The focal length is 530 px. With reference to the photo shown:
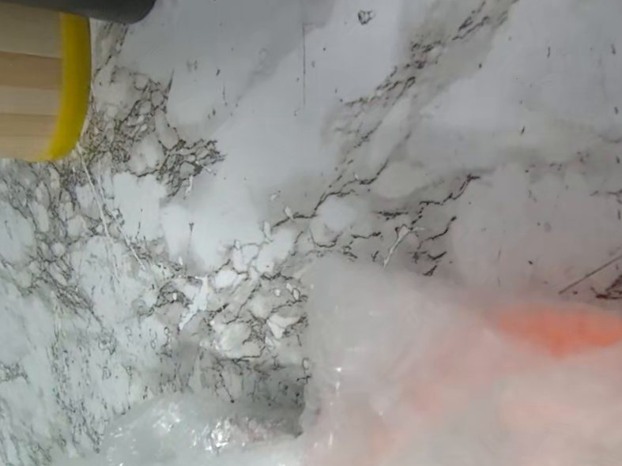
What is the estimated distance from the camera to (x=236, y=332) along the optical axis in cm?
30.9

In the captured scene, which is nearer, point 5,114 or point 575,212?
point 575,212

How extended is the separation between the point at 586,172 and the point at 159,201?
0.264 m

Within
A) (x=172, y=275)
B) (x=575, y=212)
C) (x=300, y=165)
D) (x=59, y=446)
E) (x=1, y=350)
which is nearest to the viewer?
(x=575, y=212)

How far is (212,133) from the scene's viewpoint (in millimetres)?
302

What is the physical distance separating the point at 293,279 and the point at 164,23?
151mm

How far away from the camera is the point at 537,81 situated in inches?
6.33

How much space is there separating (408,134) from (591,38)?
0.250 ft

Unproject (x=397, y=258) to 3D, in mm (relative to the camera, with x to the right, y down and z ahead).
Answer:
(36, 10, 216)

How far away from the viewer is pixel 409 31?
19.8 centimetres

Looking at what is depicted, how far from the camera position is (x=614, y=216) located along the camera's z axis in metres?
0.145

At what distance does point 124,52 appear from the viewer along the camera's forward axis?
0.359 metres

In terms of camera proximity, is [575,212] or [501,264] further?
[501,264]

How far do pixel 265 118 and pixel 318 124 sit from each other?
1.42 inches

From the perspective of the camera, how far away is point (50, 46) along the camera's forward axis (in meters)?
0.376

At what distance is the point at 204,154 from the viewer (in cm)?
31.1

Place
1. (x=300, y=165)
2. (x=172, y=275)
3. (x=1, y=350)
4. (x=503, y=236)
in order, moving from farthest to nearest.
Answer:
(x=1, y=350), (x=172, y=275), (x=300, y=165), (x=503, y=236)

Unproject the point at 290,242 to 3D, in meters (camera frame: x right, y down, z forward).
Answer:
(-0.007, 0.004, 0.266)

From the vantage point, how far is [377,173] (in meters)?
0.218

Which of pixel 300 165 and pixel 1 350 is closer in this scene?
pixel 300 165

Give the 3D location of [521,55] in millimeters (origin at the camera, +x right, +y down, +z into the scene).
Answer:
(69, -54, 165)

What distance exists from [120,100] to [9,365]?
362 millimetres

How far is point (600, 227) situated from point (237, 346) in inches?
8.43
